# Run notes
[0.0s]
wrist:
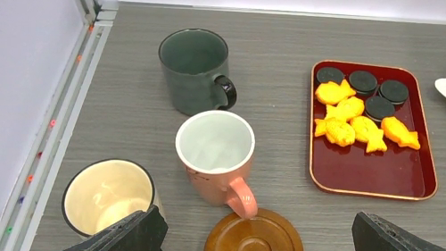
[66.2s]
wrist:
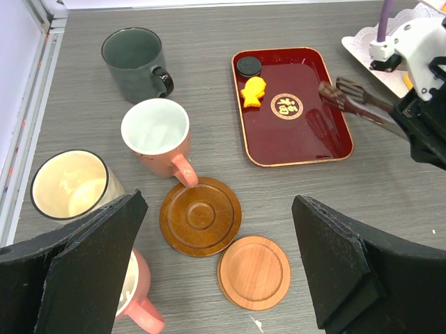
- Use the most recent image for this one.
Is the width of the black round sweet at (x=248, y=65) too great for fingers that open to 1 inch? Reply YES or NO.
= YES
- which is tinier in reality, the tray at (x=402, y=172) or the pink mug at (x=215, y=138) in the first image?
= pink mug
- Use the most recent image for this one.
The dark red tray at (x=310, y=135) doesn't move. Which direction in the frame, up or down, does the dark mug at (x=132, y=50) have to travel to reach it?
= down
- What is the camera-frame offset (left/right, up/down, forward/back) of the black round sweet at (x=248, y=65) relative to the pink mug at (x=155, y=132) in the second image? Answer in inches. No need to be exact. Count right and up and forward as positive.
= +5, +5, +4
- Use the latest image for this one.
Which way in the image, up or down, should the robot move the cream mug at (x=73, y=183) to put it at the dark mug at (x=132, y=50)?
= up
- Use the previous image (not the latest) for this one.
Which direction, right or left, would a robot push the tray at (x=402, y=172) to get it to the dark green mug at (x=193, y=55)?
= left
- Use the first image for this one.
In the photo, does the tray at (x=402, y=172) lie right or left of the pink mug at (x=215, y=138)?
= right
